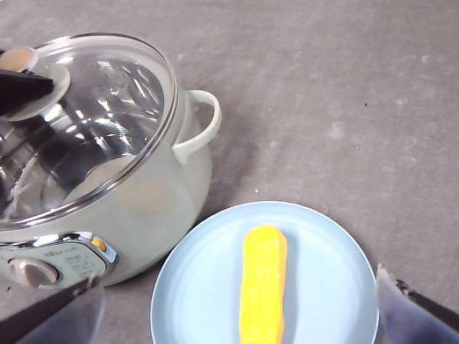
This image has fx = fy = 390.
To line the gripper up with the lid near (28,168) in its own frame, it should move 23.3 cm left and 4.3 cm down.
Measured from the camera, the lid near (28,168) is 43.2 cm away.
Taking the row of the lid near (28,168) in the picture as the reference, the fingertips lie below it.
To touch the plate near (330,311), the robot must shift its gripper 7.7 cm right, 13.9 cm down and 17.8 cm forward.
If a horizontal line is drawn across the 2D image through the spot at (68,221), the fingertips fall below it.
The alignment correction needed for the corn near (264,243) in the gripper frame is 2.0 cm right and 8.6 cm down.
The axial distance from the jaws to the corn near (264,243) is 20.8 cm.
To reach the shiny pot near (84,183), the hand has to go left.
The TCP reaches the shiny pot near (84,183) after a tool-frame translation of 18.4 cm left, 6.7 cm down and 32.7 cm forward.
